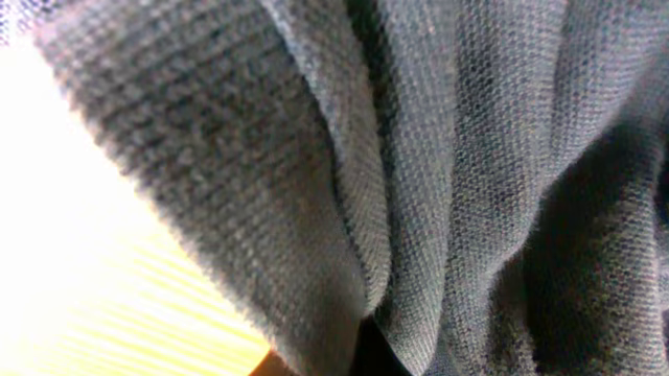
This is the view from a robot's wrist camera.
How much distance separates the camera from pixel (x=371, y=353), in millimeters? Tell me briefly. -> 62mm.
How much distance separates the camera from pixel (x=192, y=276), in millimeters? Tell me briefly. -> 93mm.
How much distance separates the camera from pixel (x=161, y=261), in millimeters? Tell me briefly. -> 90mm.
